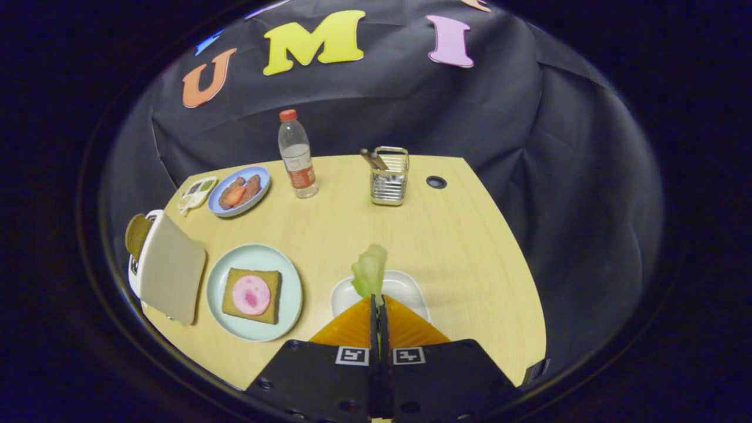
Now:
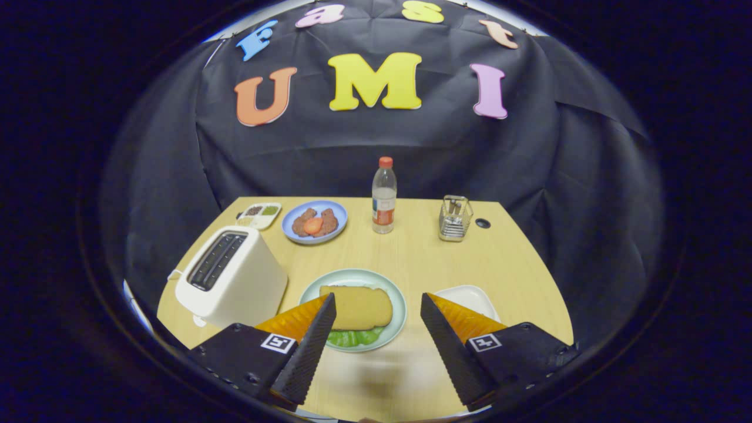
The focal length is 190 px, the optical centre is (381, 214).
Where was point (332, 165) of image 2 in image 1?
[268, 129]
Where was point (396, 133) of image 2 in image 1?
[333, 86]
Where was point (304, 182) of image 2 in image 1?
[244, 151]
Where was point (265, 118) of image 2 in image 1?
[206, 97]
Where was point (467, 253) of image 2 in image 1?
[406, 220]
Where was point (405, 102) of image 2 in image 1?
[344, 55]
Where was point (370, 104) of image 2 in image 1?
[305, 63]
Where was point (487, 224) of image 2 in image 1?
[443, 184]
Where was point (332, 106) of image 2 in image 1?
[266, 71]
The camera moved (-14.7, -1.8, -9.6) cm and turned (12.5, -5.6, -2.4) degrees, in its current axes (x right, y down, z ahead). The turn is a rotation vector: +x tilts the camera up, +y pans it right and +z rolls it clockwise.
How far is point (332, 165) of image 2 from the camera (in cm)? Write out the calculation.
In image 1: (268, 129)
Lens distortion: too large to triangulate
Depth ≈ 74.4 cm
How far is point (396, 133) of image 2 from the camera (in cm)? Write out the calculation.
In image 1: (333, 86)
Lens distortion: too large to triangulate
Depth ≈ 67.8 cm
